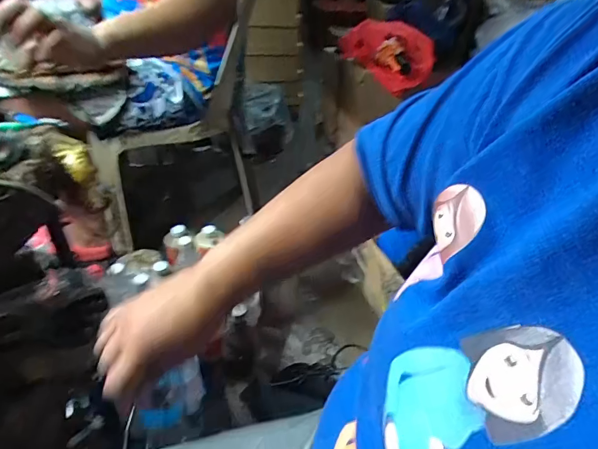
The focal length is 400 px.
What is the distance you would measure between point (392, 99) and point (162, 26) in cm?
55.4

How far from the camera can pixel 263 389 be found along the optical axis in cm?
80.8

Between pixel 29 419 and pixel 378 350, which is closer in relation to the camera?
pixel 378 350

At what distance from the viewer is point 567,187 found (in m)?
0.171

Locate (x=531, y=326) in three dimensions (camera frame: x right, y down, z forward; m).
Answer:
(0.096, 0.042, 0.165)

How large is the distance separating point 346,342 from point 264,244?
0.658 m

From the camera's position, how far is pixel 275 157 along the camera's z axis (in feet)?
5.592

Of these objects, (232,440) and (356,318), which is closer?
(232,440)

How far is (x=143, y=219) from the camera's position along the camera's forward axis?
1.310 meters

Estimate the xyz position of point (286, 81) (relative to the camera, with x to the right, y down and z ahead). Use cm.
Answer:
(-5.7, -66.0, 184.7)

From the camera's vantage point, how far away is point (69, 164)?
504 mm

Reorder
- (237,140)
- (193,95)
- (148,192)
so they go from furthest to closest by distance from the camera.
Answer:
(148,192)
(237,140)
(193,95)

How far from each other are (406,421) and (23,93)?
0.900 m

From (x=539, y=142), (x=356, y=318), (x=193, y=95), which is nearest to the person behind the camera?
(x=539, y=142)

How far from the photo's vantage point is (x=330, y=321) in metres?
0.974

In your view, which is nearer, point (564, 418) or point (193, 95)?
point (564, 418)

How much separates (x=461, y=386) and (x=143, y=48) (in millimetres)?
954

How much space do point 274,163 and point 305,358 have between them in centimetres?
99.8

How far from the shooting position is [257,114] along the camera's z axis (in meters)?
1.605

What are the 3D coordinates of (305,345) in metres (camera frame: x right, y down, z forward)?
(0.014, 0.286, 0.939)

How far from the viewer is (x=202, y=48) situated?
2.823 ft

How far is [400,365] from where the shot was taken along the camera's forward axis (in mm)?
190

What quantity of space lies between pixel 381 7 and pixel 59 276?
2.470 meters
